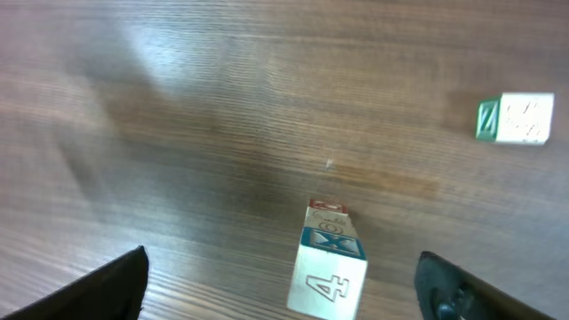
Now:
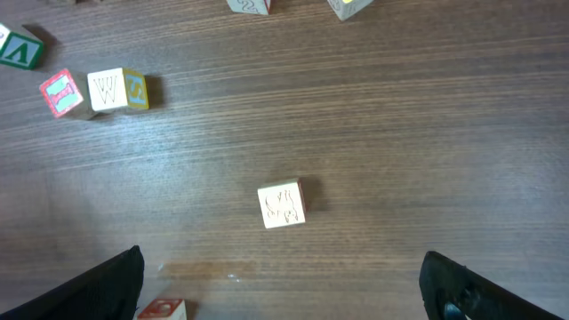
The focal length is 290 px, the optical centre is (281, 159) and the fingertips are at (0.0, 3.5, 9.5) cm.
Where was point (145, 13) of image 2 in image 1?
out of view
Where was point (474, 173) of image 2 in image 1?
out of view
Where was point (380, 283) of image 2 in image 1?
out of view
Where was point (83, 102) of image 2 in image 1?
out of view
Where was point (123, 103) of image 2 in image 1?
out of view
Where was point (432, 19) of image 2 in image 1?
out of view
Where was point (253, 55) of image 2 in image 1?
out of view
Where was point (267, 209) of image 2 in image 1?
[506, 117]
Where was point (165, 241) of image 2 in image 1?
[343, 138]
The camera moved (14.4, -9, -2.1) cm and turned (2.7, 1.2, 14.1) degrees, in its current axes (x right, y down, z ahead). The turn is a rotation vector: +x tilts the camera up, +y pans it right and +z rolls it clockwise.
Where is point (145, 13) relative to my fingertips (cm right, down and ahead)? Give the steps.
In image 1: out of view, so can't triangulate
Estimated depth ≈ 24.6 cm
Right of the camera ≈ -11.7 cm
Down from the camera ≈ -12.5 cm
Offset = (right, down, depth) - fingertips = (-11.7, -12.5, 24.6) - (0.0, 3.5, 9.5) = (-11.7, -16.0, 15.1) cm
Would the fingertips close on that exact spot? no
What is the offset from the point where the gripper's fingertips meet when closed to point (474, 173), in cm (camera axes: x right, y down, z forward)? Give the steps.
In image 1: out of view, so can't triangulate
Estimated depth ≈ 22.2 cm
Right of the camera ≈ 15.0 cm
Down from the camera ≈ 1.1 cm
Offset = (right, down, depth) - fingertips = (15.0, 1.1, 22.2) - (0.0, 3.5, 9.5) = (15.0, -2.4, 12.7) cm
Would the fingertips close on that exact spot? no
